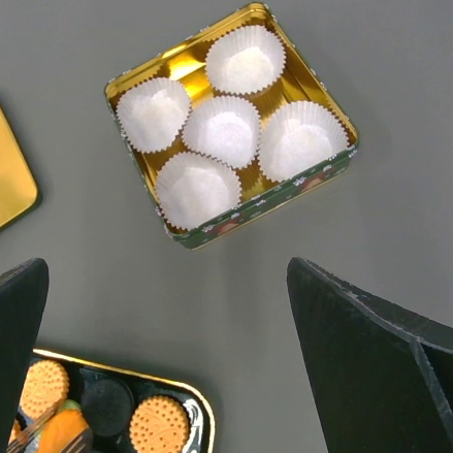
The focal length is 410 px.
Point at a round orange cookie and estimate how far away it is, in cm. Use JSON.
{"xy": [159, 423], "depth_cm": 31.6}
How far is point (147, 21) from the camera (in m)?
0.444
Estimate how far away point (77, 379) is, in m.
0.349
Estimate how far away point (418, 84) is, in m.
0.352
